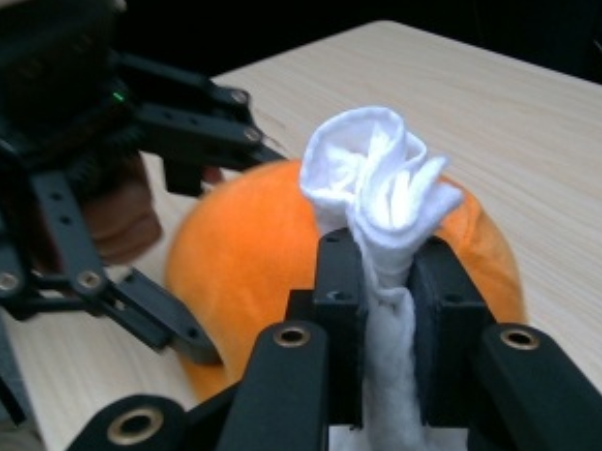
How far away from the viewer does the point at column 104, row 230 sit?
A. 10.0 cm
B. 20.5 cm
B.
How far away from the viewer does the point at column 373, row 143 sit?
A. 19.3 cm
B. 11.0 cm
B.
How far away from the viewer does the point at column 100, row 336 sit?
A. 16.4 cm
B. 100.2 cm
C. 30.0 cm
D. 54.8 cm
C.
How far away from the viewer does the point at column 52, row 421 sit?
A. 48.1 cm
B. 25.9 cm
B.
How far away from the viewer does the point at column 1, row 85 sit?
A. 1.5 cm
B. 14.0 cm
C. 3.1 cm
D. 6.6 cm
B.
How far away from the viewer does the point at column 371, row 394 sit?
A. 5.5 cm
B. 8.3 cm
B.
